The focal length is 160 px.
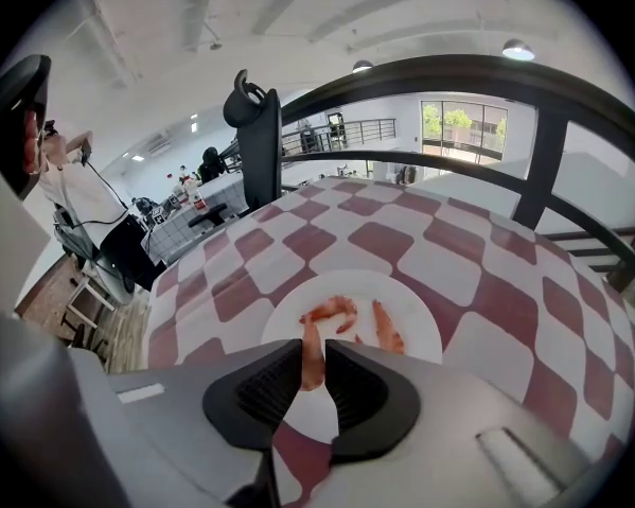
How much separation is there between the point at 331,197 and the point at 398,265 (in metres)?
0.237

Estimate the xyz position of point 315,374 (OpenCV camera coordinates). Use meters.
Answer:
(-0.001, 0.081, 0.091)

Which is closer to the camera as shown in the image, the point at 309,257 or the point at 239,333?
the point at 239,333

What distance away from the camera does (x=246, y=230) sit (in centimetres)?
32.6

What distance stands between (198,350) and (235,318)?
61 millimetres

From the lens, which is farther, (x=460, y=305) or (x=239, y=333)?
(x=239, y=333)

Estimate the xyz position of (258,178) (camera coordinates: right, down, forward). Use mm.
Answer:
(-236, -303, 586)

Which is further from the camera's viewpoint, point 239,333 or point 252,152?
point 252,152

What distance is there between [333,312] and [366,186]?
328mm

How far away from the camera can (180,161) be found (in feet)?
12.064

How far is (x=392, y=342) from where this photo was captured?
11.4cm

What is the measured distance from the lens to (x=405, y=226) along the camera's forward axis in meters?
0.222

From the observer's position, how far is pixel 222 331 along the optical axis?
158 millimetres

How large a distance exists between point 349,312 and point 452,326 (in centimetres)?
9.6

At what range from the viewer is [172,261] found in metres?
0.320

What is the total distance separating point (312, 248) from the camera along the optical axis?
0.760 ft

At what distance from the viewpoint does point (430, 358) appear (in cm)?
9.1

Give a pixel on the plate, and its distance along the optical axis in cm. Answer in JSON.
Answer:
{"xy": [425, 322], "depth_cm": 10.9}
